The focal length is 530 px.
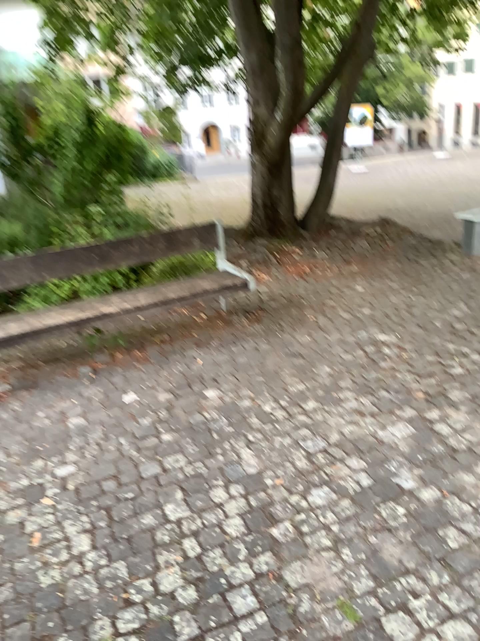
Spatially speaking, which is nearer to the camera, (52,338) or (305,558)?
(305,558)

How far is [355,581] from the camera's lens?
1.75 m

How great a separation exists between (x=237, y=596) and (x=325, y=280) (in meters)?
3.53

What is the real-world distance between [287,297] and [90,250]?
166 cm

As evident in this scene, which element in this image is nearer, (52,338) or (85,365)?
(85,365)

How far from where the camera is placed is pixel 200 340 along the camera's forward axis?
381 cm

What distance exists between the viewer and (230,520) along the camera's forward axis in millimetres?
2059

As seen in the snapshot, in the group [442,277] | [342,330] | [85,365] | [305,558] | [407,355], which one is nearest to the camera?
[305,558]

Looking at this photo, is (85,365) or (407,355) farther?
(85,365)

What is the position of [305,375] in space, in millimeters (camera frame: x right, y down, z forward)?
(379, 337, 3150)

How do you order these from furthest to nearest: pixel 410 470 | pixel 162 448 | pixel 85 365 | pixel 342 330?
pixel 342 330 > pixel 85 365 > pixel 162 448 > pixel 410 470

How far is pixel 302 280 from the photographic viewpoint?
497 centimetres

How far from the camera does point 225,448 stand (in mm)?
2512

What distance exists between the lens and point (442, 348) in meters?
3.36

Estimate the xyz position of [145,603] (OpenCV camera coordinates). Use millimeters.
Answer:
(-311, 923, 1728)

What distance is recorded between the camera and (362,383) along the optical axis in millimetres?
3002

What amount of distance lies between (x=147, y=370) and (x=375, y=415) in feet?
4.81

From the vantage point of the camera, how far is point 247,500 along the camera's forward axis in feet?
7.08

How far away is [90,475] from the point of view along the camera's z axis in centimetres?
239

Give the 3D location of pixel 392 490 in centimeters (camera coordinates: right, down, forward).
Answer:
(61, 69, 215)

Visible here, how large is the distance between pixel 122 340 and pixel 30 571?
6.99ft

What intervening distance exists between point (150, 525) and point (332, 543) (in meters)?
0.70

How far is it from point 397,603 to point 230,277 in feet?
8.59
